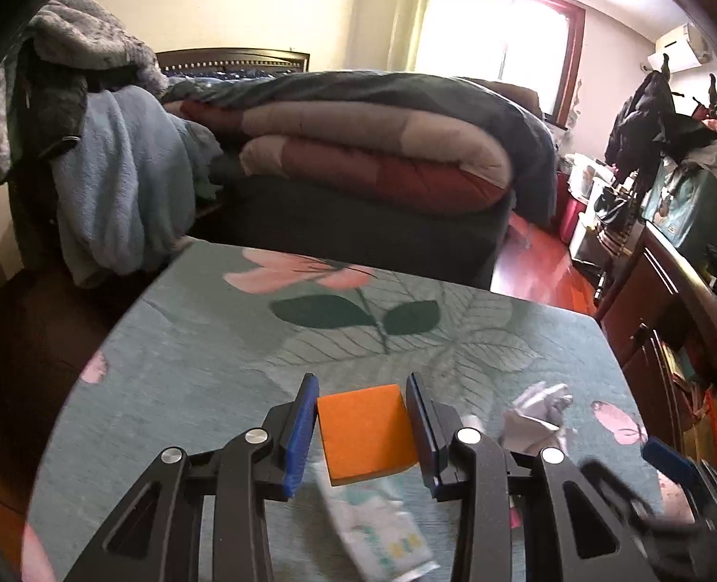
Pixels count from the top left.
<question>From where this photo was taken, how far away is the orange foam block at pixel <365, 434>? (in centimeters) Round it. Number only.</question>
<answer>10</answer>
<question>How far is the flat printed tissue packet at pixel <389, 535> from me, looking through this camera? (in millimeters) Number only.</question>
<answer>115</answer>
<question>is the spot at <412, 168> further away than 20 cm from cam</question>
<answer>Yes</answer>
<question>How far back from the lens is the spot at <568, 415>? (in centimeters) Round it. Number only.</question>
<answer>20</answer>
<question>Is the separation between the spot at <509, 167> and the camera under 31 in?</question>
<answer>Yes</answer>
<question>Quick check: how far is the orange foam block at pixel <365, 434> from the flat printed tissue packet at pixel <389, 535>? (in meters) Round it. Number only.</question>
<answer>0.08</answer>
